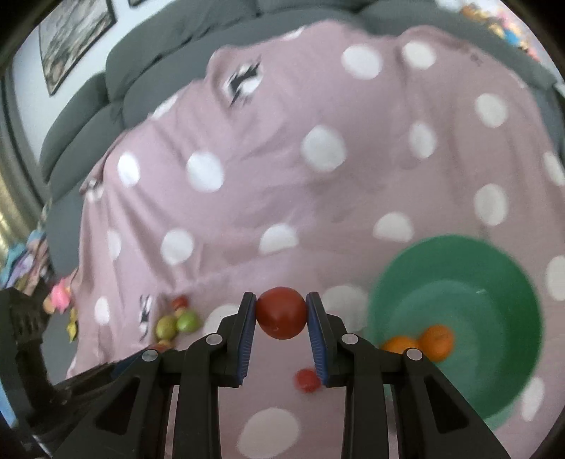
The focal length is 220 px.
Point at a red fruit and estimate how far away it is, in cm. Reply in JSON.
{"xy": [281, 311], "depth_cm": 10.8}
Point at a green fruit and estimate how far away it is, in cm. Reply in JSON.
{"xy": [165, 330], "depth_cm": 29.5}
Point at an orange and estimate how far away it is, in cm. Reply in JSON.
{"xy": [397, 345], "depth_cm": 17.2}
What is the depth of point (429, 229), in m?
0.308
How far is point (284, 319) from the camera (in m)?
0.107
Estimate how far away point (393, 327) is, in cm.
21.4
